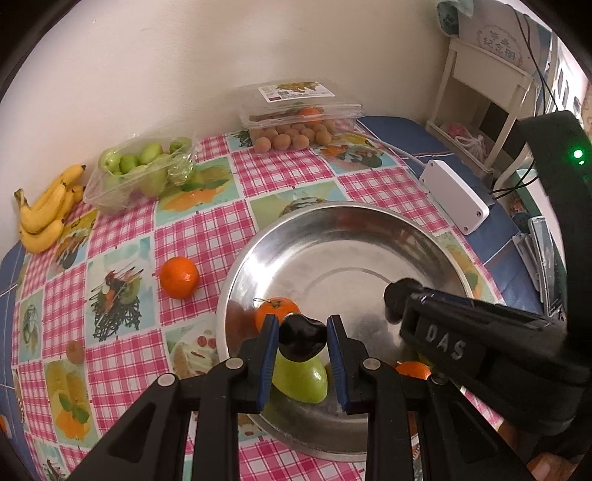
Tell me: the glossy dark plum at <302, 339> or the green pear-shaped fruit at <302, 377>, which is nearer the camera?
the glossy dark plum
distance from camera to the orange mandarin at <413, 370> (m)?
0.148 m
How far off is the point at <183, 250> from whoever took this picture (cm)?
22.7 cm
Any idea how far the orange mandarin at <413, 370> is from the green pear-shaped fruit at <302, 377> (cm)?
8.8 cm
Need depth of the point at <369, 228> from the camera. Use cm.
23.3 cm
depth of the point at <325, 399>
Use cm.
16.1 cm
